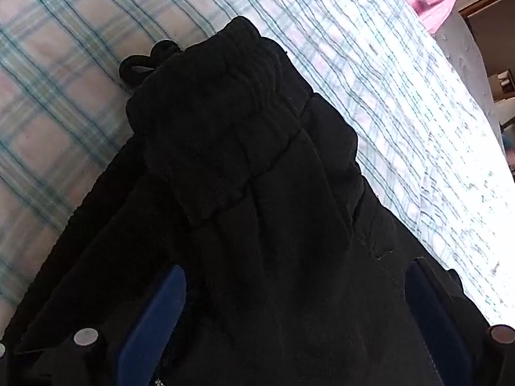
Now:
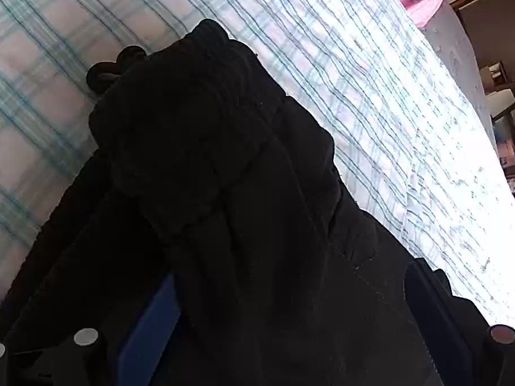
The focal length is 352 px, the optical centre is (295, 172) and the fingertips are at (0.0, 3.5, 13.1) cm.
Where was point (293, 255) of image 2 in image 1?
[318, 245]
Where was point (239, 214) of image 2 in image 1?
[269, 202]
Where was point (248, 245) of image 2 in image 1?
[277, 233]
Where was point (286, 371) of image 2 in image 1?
[308, 361]
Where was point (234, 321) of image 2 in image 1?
[263, 308]
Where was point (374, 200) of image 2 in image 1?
[389, 199]
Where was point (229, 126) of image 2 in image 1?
[261, 118]
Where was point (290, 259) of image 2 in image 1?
[315, 249]
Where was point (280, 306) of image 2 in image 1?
[305, 295]
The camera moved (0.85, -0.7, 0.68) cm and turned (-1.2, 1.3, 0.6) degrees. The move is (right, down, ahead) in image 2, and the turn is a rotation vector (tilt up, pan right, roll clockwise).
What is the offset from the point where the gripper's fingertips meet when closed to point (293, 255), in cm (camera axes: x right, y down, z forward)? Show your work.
Match in image 1: (318, 245)
Lens distortion: small
Corrected for the turn = (318, 245) rotated by (1.2, -1.3, -0.6) degrees = (311, 237)
Disparity in x = 311 - 293 = 18 px
Pixels from centre = 311 - 295 = 16 px
Depth = (focal length * move right - pixels from centre * move ahead) / disparity = (352 * 0.85 - 16 * 0.68) / 18 = (299.2 - 10.88) / 18 = 288.32 / 18 = 16.0 cm
Right of the camera = (x - centre x) * depth / focal length = (293 - 295) * 16.0 / 352 = -0.1 cm
Down from the camera = (y - centre y) * depth / focal length = (255 - 172) * 16.0 / 352 = 3.8 cm
Offset = (right, down, depth) - fingertips = (-0.1, 3.8, 16.0) - (0.0, 3.5, 13.1) = (-0.1, 0.3, 2.9) cm
Would closing now pinch that exact spot? no
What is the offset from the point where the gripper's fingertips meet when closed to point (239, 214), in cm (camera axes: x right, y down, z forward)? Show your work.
Match in image 1: (269, 202)
Lens distortion: small
Corrected for the turn = (269, 202) rotated by (1.2, -1.3, -0.6) degrees = (261, 195)
Disparity in x = 261 - 239 = 22 px
Pixels from centre = 261 - 295 = -34 px
Depth = (focal length * move right - pixels from centre * move ahead) / disparity = (352 * 0.85 - (-34) * 0.68) / 22 = (299.2 - (-23.12)) / 22 = 322.32 / 22 = 14.7 cm
Right of the camera = (x - centre x) * depth / focal length = (239 - 295) * 14.7 / 352 = -2.3 cm
Down from the camera = (y - centre y) * depth / focal length = (214 - 172) * 14.7 / 352 = 1.8 cm
Offset = (right, down, depth) - fingertips = (-2.3, 1.8, 14.7) - (0.0, 3.5, 13.1) = (-2.3, -1.7, 1.6) cm
Would closing now pinch that exact spot? no
